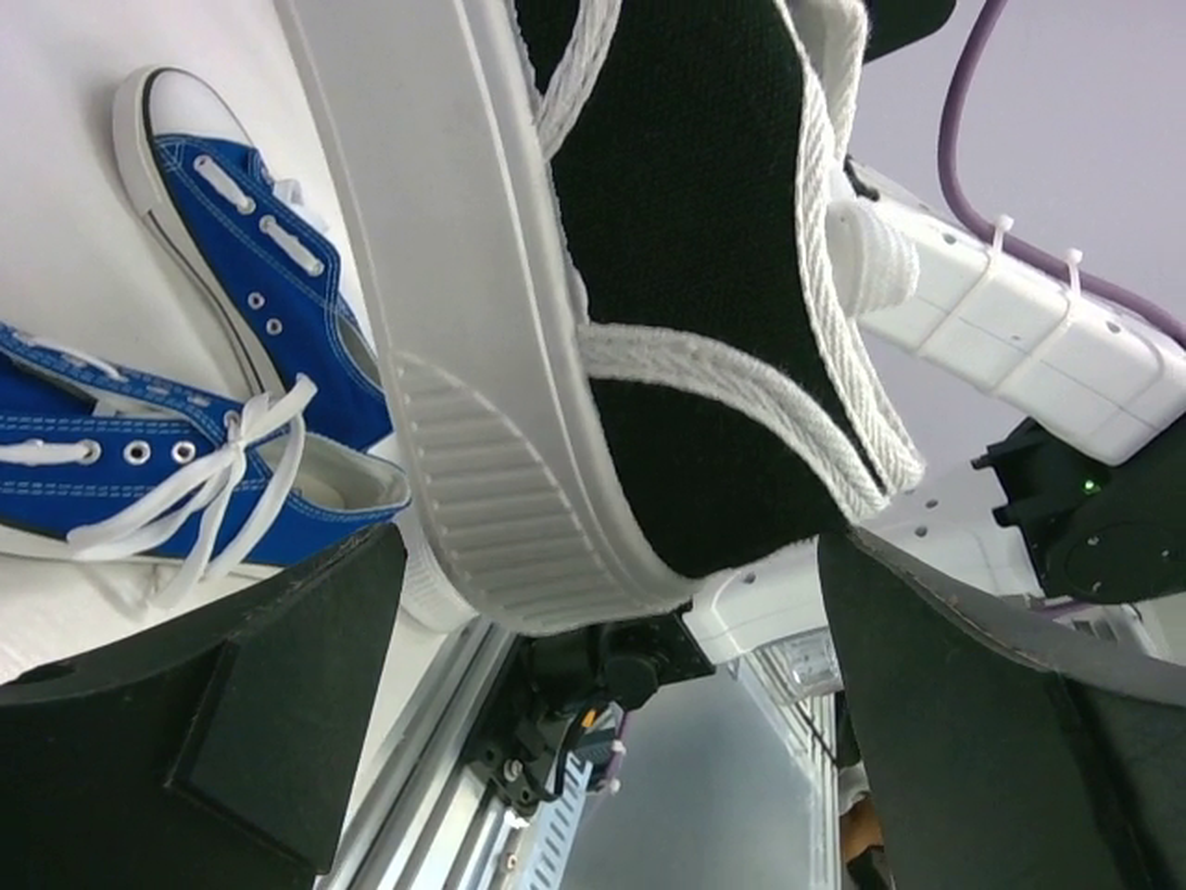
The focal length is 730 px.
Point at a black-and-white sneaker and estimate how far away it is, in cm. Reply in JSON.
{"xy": [660, 240], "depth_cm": 10.5}
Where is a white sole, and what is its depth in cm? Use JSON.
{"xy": [532, 533], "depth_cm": 11.9}
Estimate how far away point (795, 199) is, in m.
0.10
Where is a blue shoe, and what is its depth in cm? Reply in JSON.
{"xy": [241, 227], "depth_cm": 39.8}
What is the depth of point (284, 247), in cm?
39.8
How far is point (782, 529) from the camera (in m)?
0.12
